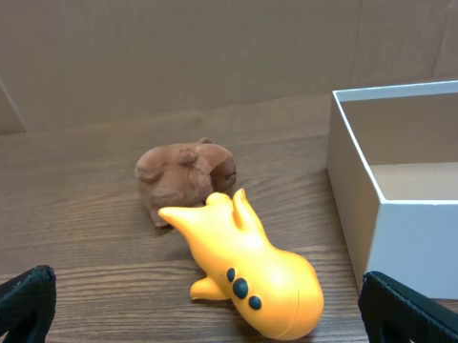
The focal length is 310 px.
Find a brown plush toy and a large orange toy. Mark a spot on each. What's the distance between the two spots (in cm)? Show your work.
Brown plush toy: pixel (185, 171), depth ≈ 32.7 cm
Large orange toy: pixel (261, 276), depth ≈ 20.4 cm
Gap in the image plane ≈ 9.3 cm
Depth gap = 32.7 − 20.4 = 12.3 cm
Distance = √(gap in the image plane² + depth gap²) = √(9.3² + 12.3²) = 15.4 cm
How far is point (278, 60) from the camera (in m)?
0.559
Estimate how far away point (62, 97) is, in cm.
61.3
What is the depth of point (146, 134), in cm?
55.4
